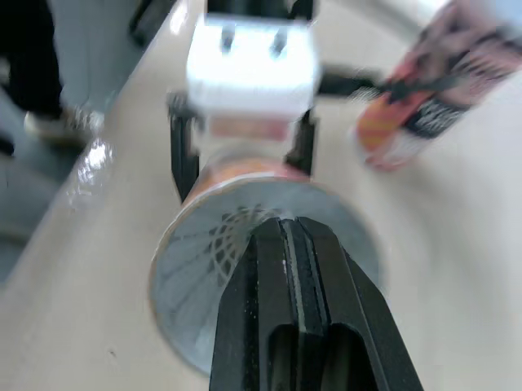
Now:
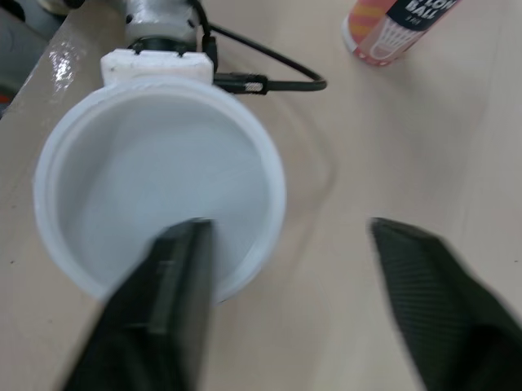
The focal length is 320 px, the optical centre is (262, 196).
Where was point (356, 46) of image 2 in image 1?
[369, 155]
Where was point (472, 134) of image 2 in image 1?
[499, 222]
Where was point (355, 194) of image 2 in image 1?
[408, 317]
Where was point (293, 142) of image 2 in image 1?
hidden
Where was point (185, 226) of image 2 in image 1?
on the gripper
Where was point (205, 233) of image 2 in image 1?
on the gripper
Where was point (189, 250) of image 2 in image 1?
on the gripper
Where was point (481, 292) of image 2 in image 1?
on the gripper
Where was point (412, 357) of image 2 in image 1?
on the gripper
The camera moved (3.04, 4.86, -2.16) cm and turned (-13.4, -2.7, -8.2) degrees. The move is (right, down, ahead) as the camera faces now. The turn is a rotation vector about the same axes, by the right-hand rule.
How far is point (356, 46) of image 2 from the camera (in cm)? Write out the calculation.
Same point in image 1: (369, 155)
Lens distortion: small
Corrected for the turn = (369, 155) rotated by (13.4, 2.7, 8.2) degrees = (403, 92)
Shift in x = 403 − 356 = 47 px
Pixels from centre = 403 − 262 = 141 px
Depth = (focal length × move right − pixels from centre × move ahead) ÷ shift = (320 × 3.04 − 141 × (-2.16)) ÷ 47 = (972.8 − (-304.56)) ÷ 47 = 1277.36 ÷ 47 = 27.2 cm
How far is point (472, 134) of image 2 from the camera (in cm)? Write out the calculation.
Same point in image 1: (499, 222)
Lens distortion: small
Corrected for the turn = (499, 222) rotated by (13.4, 2.7, 8.2) degrees = (521, 183)
Shift in x = 521 − 472 = 49 px
Pixels from centre = 521 − 262 = 259 px
Depth = (focal length × move right − pixels from centre × move ahead) ÷ shift = (320 × 3.04 − 259 × (-2.16)) ÷ 49 = (972.8 − (-559.44)) ÷ 49 = 1532.24 ÷ 49 = 31.3 cm
